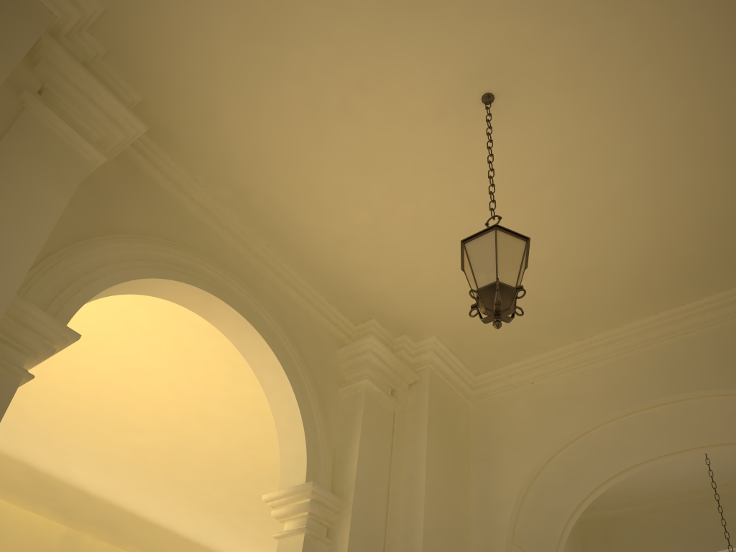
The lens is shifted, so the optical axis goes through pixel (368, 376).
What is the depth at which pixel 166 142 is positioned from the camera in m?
5.91

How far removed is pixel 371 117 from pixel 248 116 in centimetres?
110

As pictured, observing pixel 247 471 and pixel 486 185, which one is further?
pixel 247 471

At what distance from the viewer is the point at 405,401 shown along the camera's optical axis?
7.73m

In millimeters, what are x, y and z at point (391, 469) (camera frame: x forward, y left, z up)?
(7039, -261, -1043)

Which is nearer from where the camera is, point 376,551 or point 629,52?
point 629,52

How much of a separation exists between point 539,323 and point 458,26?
357 centimetres

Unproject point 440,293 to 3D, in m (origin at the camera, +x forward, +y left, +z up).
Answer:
(7.19, -0.83, 0.95)

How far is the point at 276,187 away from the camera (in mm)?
6212

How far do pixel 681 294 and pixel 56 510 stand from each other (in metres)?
13.0

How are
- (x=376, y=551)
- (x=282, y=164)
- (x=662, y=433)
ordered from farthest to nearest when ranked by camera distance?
(x=662, y=433), (x=376, y=551), (x=282, y=164)

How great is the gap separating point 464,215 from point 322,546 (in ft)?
11.7

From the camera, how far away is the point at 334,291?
7.32 meters

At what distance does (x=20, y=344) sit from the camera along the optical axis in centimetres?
429

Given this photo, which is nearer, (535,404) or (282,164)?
(282,164)

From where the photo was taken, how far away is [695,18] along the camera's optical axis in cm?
465

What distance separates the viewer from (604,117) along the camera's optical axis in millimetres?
5325

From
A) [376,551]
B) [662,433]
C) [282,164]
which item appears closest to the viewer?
[282,164]

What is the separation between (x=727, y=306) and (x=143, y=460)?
953 cm

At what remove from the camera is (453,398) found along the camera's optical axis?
26.6ft

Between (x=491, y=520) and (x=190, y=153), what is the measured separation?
5.09 meters

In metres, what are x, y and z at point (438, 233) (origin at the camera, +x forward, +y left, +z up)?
(6.49, -0.73, 1.47)

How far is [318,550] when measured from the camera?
6.09m
